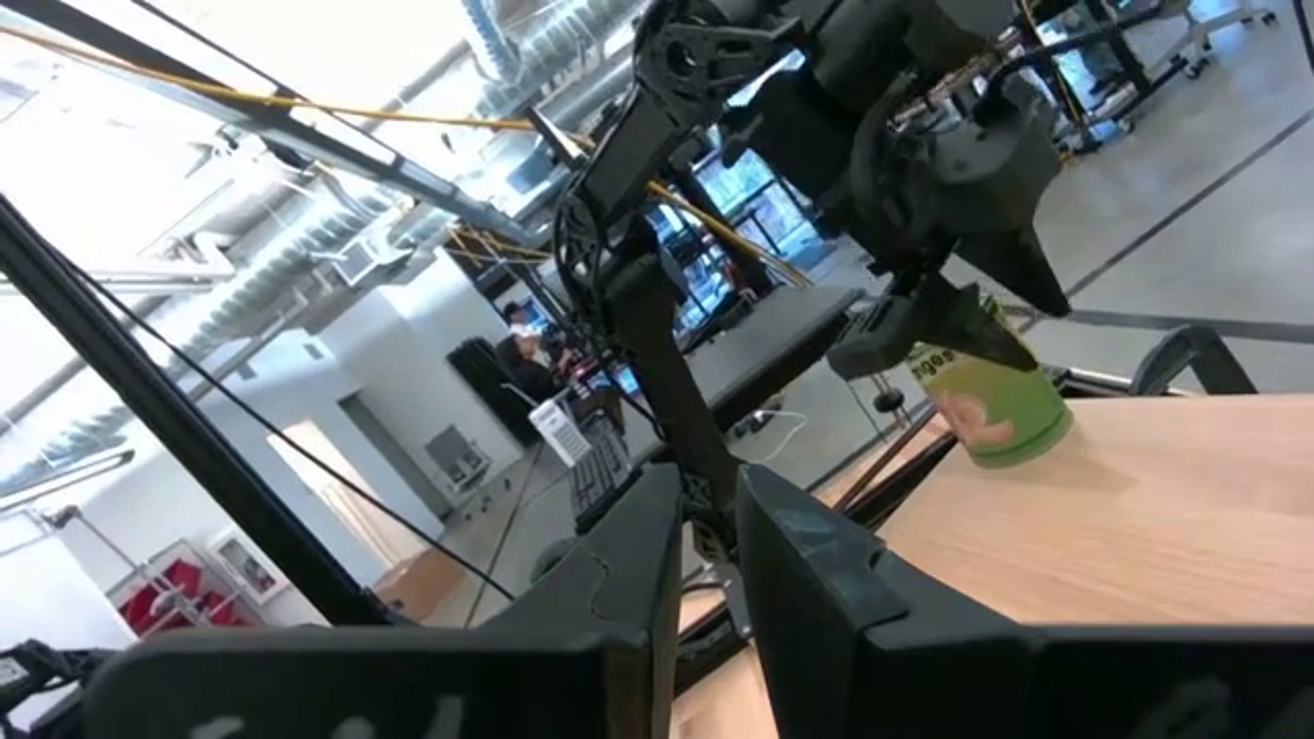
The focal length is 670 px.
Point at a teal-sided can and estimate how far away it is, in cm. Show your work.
Location: (1007, 411)
Edge pixels: (947, 422), (1019, 371)
Apparent span = √((1019 − 947)² + (422 − 371)²) = 88 px
Actual span ≈ 5.4 cm
Depth = focal length × actual span ÷ apparent span = 670 × 5.4 ÷ 88 = 41.1 cm
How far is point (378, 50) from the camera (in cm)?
373.1
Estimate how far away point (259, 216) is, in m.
4.175
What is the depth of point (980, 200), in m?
0.316
